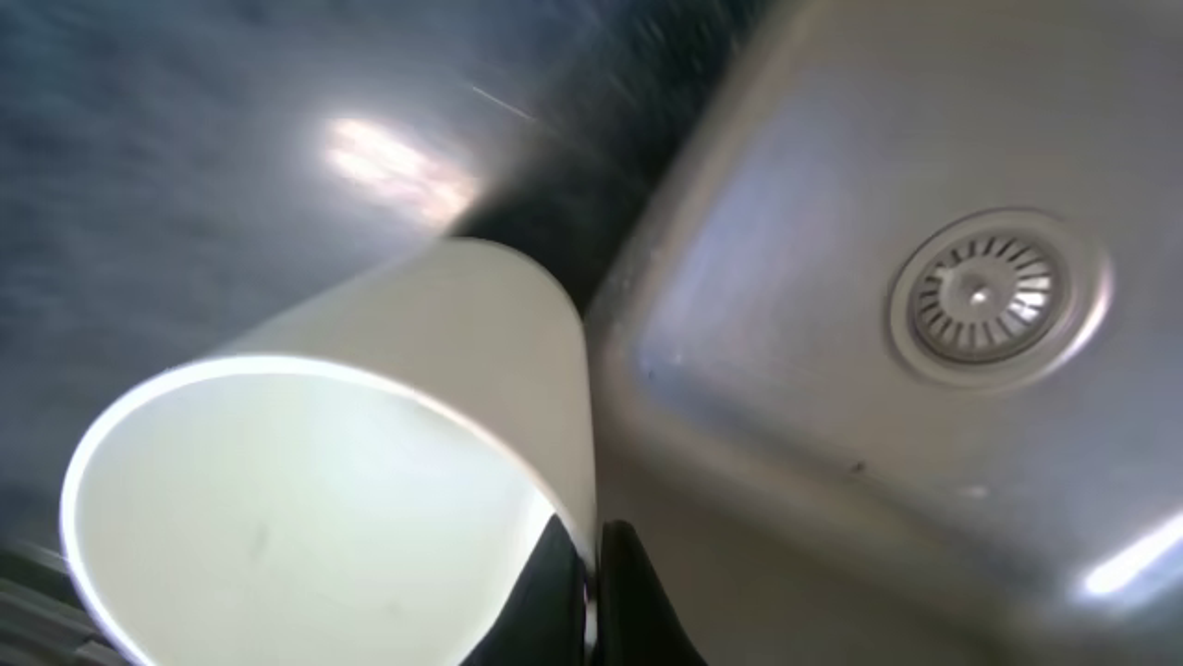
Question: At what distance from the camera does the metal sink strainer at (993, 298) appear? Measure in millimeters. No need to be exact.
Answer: ~159 mm

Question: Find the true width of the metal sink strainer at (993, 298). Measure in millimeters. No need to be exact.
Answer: ~54 mm

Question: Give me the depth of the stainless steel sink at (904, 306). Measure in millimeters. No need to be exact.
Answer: ~162 mm

